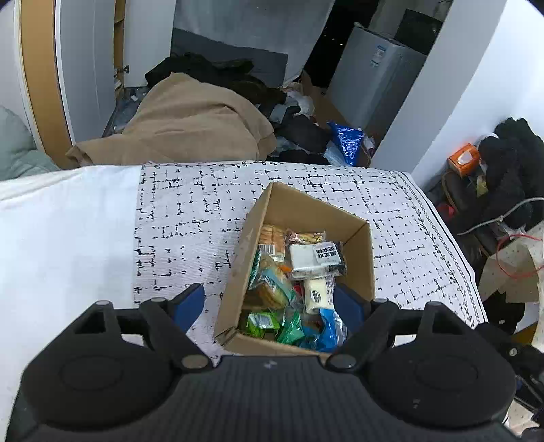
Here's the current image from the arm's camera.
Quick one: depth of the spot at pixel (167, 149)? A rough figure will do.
approximately 0.5 m
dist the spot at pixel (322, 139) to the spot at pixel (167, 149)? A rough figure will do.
approximately 1.0 m
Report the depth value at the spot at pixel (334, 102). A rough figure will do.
approximately 1.5 m
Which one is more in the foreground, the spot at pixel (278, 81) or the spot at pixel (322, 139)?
the spot at pixel (322, 139)
